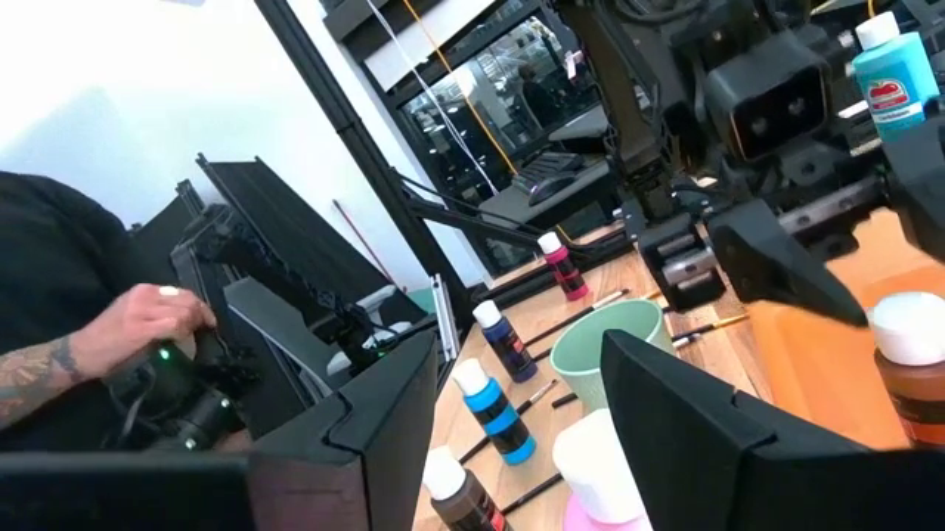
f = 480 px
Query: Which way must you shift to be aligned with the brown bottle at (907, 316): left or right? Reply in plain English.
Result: It's right for the brown bottle at (907, 316).
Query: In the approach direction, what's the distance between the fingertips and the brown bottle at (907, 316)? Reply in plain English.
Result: 0.095 m.
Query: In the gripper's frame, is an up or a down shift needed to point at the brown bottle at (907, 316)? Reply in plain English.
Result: It's down in the gripper's frame.
